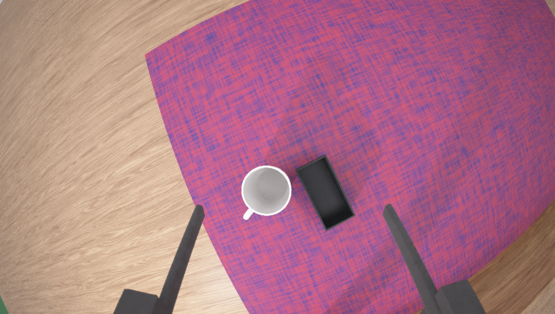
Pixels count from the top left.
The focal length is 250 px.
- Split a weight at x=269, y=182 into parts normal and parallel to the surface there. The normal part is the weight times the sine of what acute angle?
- 90 degrees
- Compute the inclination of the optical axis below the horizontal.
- 86 degrees
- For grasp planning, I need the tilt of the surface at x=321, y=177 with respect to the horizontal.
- 0 degrees
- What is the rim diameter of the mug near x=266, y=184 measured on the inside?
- 7.3 cm
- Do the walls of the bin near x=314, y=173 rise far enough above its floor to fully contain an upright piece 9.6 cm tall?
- no
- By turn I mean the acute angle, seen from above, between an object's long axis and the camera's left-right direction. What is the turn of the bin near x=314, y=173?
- 63 degrees
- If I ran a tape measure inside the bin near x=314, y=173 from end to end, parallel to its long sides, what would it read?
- 11.5 cm
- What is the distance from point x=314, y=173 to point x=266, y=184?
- 9.6 cm
